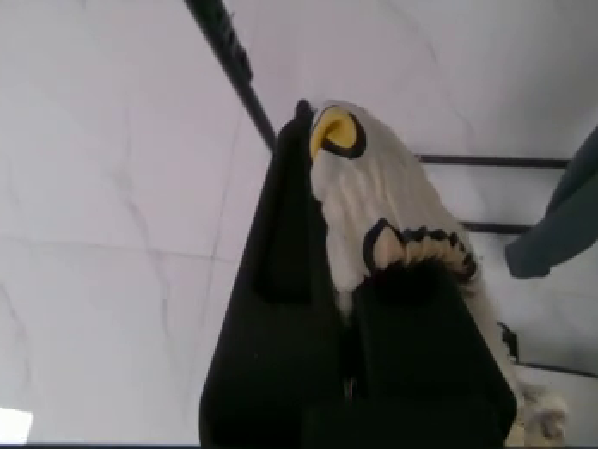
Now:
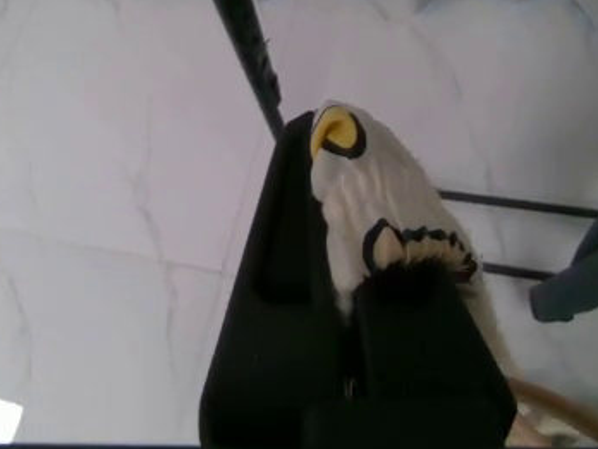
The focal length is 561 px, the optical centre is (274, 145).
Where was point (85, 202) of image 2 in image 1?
[68, 200]
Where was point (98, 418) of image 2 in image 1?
[102, 413]
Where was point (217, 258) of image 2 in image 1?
[206, 244]
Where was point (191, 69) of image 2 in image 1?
[164, 57]
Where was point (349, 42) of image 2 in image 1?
[320, 16]
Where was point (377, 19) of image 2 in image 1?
out of view
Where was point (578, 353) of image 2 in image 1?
[569, 302]
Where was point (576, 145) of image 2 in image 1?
[552, 98]
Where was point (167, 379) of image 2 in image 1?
[167, 367]
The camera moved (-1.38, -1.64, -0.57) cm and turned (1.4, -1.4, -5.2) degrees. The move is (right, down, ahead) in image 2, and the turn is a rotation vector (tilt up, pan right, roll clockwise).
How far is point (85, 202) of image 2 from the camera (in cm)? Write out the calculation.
Same point in image 1: (68, 200)
Lens distortion: small
Corrected for the turn = (68, 200) rotated by (-1.4, 1.4, 5.2) degrees = (78, 195)
Parallax in x = 78 − 85 = -7 px, too small to triangulate
Depth by eye ≈ 135.2 cm
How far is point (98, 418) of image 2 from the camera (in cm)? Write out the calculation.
Same point in image 1: (102, 413)
Lens distortion: small
Corrected for the turn = (102, 413) rotated by (-1.4, 1.4, 5.2) degrees = (91, 412)
Parallax in x = 91 − 98 = -7 px, too small to triangulate
Depth by eye ≈ 112.4 cm
